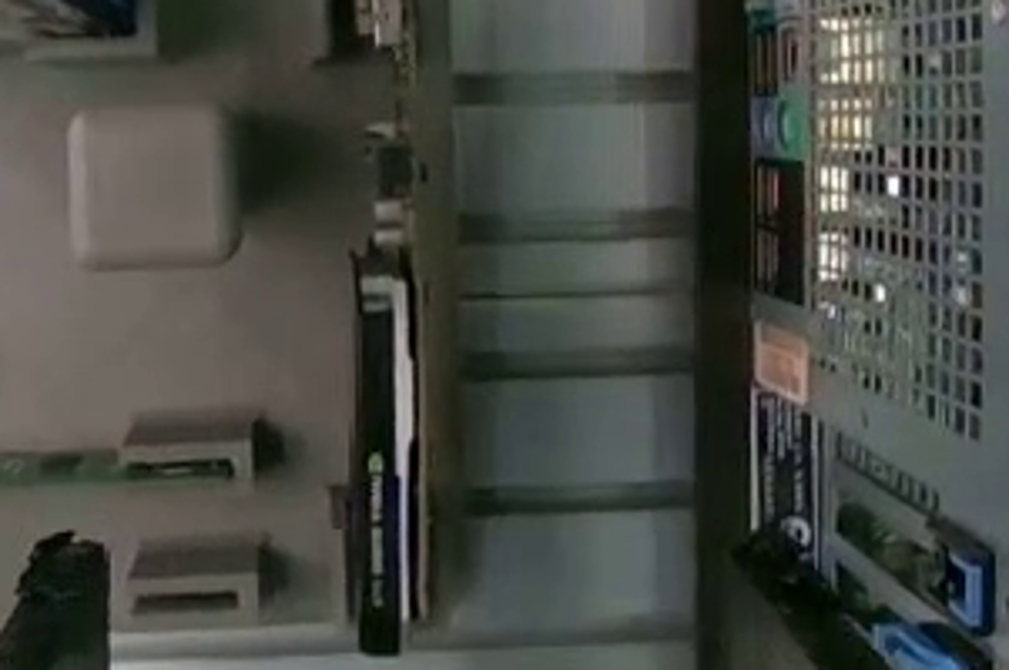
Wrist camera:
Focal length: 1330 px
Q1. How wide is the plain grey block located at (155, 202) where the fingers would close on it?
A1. about 2.9 cm

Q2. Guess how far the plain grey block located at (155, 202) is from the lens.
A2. about 23.1 cm

